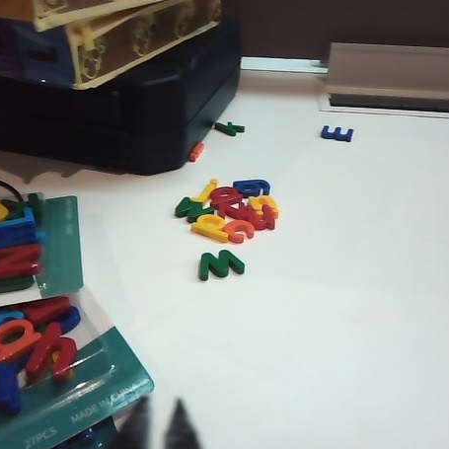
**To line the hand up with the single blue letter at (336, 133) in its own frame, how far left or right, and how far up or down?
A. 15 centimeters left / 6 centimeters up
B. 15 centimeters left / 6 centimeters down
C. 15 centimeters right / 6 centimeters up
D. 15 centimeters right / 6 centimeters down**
D. 15 centimeters right / 6 centimeters down

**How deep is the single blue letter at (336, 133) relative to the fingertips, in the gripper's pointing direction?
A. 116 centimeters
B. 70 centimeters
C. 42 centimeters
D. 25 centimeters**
C. 42 centimeters

